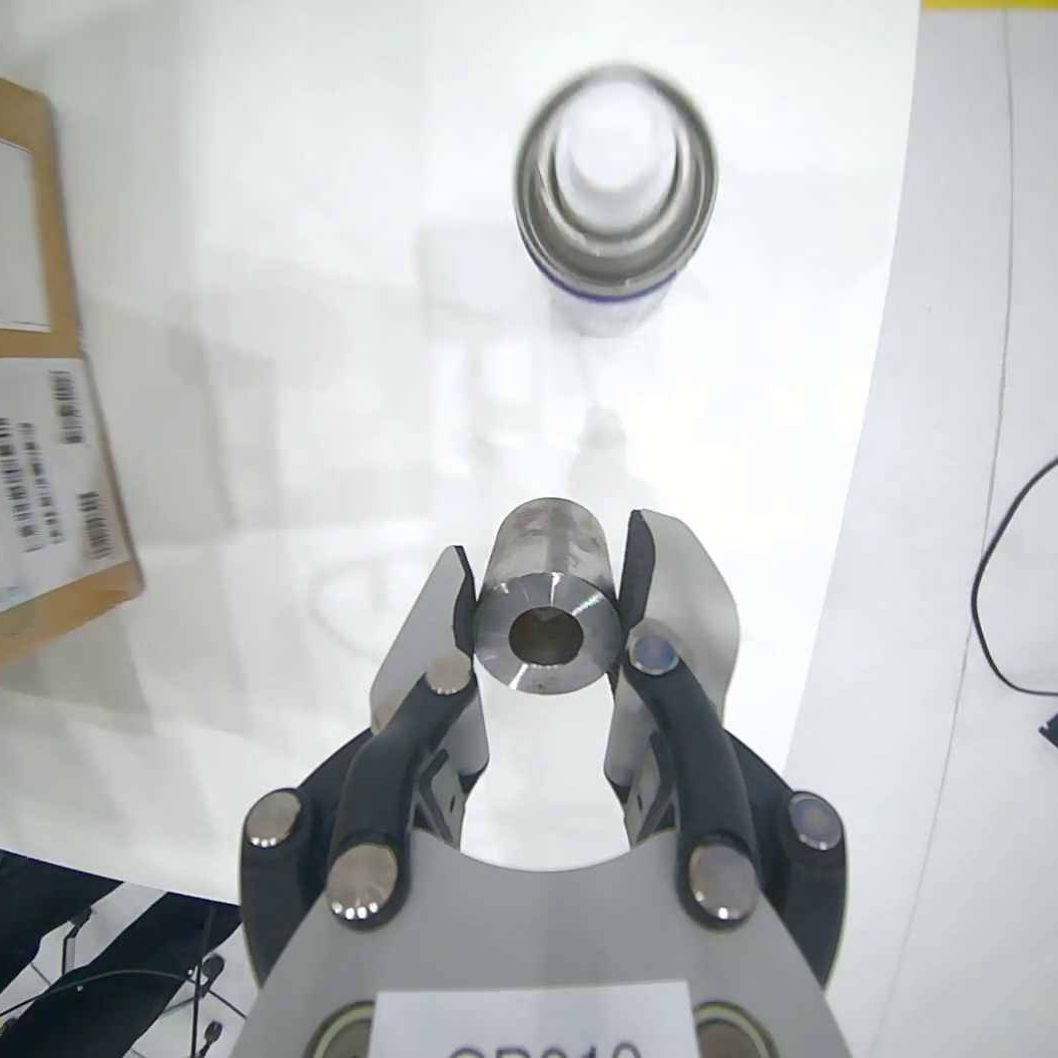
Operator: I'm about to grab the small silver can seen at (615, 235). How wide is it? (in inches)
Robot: 1.7 inches
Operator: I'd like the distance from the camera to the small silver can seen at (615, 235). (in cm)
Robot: 9.9 centimeters
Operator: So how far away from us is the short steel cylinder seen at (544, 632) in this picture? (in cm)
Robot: 11.2 centimeters
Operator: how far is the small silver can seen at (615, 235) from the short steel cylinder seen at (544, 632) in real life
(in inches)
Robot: 3.5 inches
